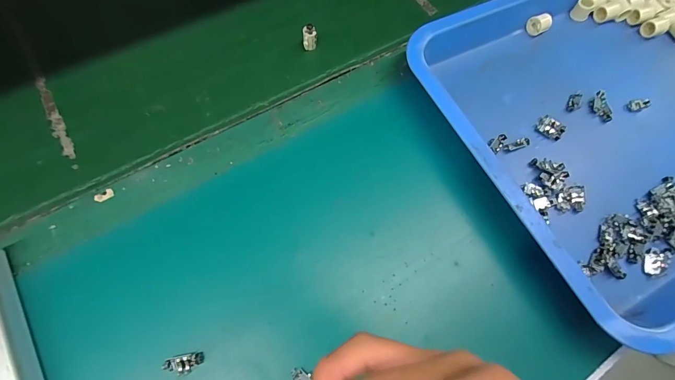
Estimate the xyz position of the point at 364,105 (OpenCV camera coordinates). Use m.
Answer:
(0.028, -0.086, 0.360)

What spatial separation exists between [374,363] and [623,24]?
518 mm

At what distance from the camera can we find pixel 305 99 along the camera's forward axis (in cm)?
36.3

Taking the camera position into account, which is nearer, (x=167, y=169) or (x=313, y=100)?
(x=167, y=169)

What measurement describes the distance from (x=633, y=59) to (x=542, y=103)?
0.448 ft

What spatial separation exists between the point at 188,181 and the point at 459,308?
10.12 inches

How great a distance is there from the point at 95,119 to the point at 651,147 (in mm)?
554

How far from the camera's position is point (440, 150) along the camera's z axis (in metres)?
0.330

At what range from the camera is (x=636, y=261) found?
1.019 feet

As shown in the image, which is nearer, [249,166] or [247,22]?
[249,166]

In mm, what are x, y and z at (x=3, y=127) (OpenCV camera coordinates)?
(-533, -100, 565)

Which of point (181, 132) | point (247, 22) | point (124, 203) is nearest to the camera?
point (124, 203)

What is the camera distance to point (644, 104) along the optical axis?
37.3cm

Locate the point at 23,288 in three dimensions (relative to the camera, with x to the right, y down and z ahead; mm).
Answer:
(-244, 76, 275)

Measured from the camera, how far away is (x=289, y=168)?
1.085ft

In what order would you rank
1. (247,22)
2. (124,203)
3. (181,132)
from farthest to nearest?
(247,22), (181,132), (124,203)

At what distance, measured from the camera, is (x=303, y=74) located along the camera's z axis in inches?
15.02

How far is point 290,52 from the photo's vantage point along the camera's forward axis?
0.391 metres

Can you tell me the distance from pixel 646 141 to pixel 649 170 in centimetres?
3.4

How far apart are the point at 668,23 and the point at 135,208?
60.4 cm

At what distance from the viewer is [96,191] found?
12.16 inches

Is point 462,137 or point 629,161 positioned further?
point 629,161

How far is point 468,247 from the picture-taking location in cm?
31.3
